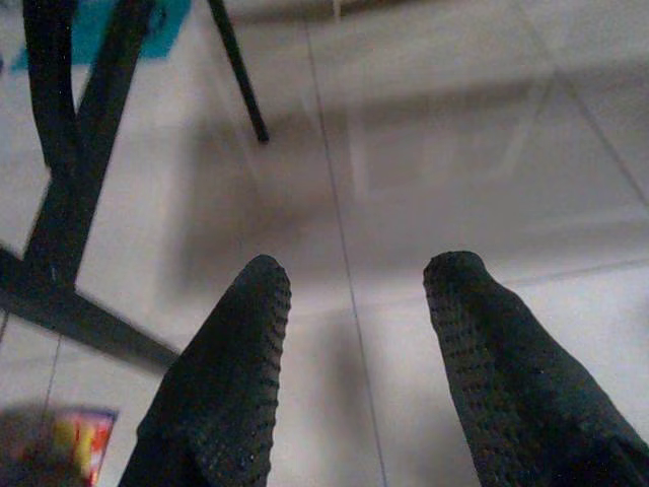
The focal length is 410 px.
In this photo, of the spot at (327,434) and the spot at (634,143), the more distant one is the spot at (634,143).
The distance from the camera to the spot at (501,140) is 85 centimeters.
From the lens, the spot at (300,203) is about 84 centimeters away.
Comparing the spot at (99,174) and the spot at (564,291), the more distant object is the spot at (564,291).
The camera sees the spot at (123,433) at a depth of 65 centimeters.
